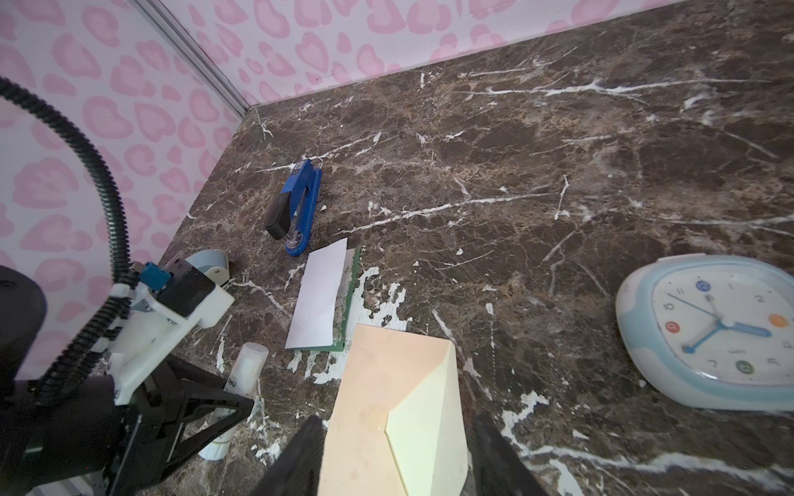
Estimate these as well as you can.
**Question:** For a person facing the camera, which one is on their right, the envelope or the round white-and-blue clock?
**Answer:** the envelope

**Question:** Suppose a camera move to centre the round white-and-blue clock is too small. Which side of centre will the round white-and-blue clock still be on, left or right?
**Answer:** right

